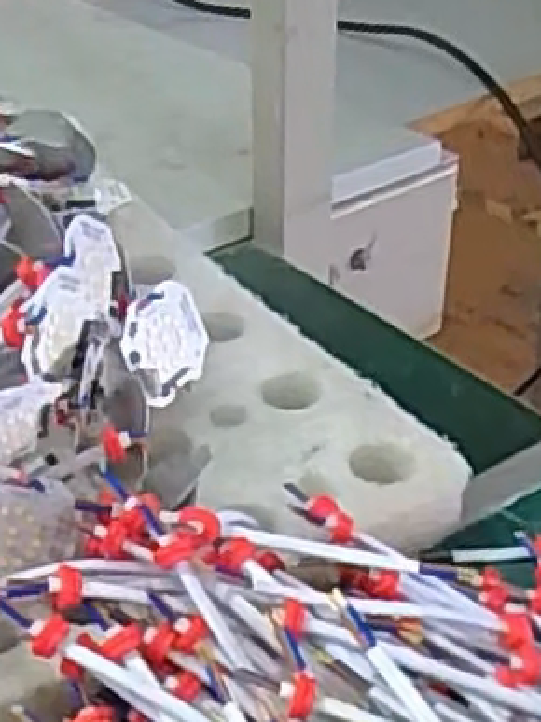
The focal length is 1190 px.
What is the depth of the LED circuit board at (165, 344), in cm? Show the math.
Edges: (140, 295), (189, 385)
Physical size ~ 4.4 cm
Size in pixels = sqrt((189 - 140)**2 + (385 - 295)**2) = 102 px
Depth = focal length * physical size / size in pixels = 1190 * 4.4 / 102 = 51.3 cm
